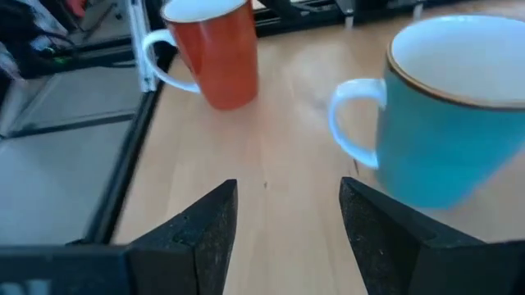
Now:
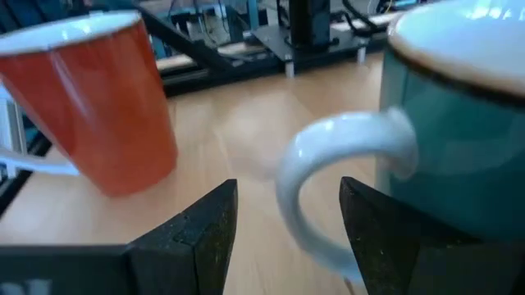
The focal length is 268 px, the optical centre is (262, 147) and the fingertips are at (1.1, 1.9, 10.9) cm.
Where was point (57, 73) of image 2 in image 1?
[202, 33]
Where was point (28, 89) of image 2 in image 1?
[185, 41]
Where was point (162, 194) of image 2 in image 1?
[249, 111]
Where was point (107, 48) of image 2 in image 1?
[231, 21]
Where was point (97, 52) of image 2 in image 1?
[226, 23]
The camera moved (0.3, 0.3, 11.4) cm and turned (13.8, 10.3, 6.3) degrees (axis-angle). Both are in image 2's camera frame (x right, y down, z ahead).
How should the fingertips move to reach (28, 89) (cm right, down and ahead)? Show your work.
Match in image 1: (185, 41)
Lens distortion: small
Corrected for the turn = (185, 41) rotated by (-13.8, -10.3, -6.3) degrees = (128, 117)
Disparity in x = 128 - 28 = 100 px
Pixels from centre = 128 - 262 = -134 px
Depth = (focal length × move right - pixels from centre × move ahead) / disparity = (268 × 0.3 - (-134) × 11.4) / 100 = (80.4 - (-1527.6)) / 100 = 1608 / 100 = 16.1 cm
Right of the camera ≈ -14.3 cm
Down from the camera ≈ -3.5 cm
Offset = (right, down, depth) - fingertips = (-14.3, -3.5, 16.1) - (1.1, 1.9, 10.9) = (-15.4, -5.4, 5.2) cm
Between the fingers? no
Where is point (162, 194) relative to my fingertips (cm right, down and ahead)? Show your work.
Match in image 1: (249, 111)
Lens distortion: small
Corrected for the turn = (249, 111) rotated by (-13.8, -10.3, -6.3) degrees = (199, 180)
Disparity in x = 199 - 162 = 37 px
Pixels from centre = 199 - 262 = -63 px
Depth = (focal length × move right - pixels from centre × move ahead) / disparity = (268 × 0.3 - (-63) × 11.4) / 37 = (80.4 - (-718.2)) / 37 = 798.6 / 37 = 21.6 cm
Right of the camera = (x - centre x) × depth / focal length = (162 - 262) × 21.6 / 268 = -8.1 cm
Down from the camera = (y - centre y) × depth / focal length = (194 - 147) × 21.6 / 268 = 3.8 cm
Offset = (right, down, depth) - fingertips = (-8.1, 3.8, 21.6) - (1.1, 1.9, 10.9) = (-9.2, 1.9, 10.7) cm
Between the fingers? no
